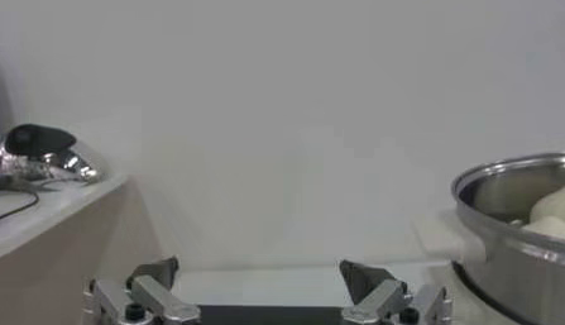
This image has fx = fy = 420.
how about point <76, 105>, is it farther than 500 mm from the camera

yes

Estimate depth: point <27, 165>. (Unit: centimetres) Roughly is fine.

Maybe 67 cm.

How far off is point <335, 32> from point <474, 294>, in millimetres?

It's about 458 mm.

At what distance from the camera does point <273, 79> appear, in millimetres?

Looks like 703 mm.

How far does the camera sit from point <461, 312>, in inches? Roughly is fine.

15 in or so.

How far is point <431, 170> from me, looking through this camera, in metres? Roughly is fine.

0.71 m, roughly.

